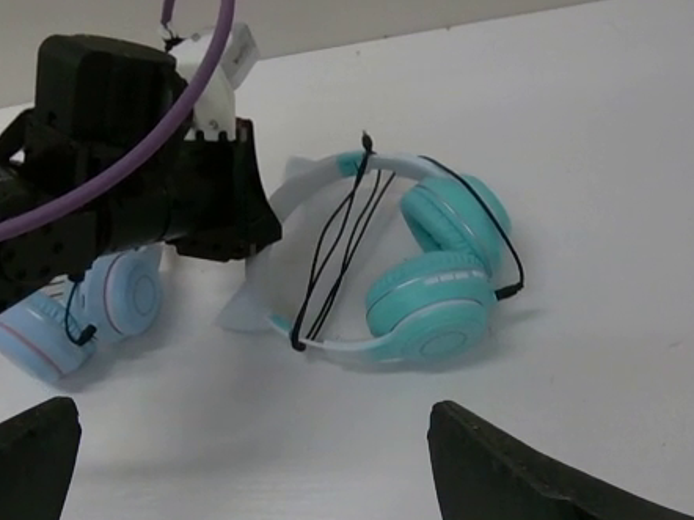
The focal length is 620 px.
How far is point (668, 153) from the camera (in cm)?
49.8
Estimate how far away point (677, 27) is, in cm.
55.6
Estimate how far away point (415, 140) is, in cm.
56.8
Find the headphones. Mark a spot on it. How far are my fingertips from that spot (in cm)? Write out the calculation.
Where the fingertips would meet: at (250, 414), depth ≈ 14.9 cm
Headphones: at (49, 335), depth ≈ 48.1 cm
Ahead = object depth - fingertip depth = 48.1 - 14.9 = 33.2 cm
Right of the fingertips ≈ -17.0 cm
Down from the fingertips ≈ -1.9 cm
Straight-line distance = sqrt(ahead^2 + right^2 + down^2) = sqrt(33.2^2 + (-17.0)^2 + (-1.9)^2) = 37.3 cm
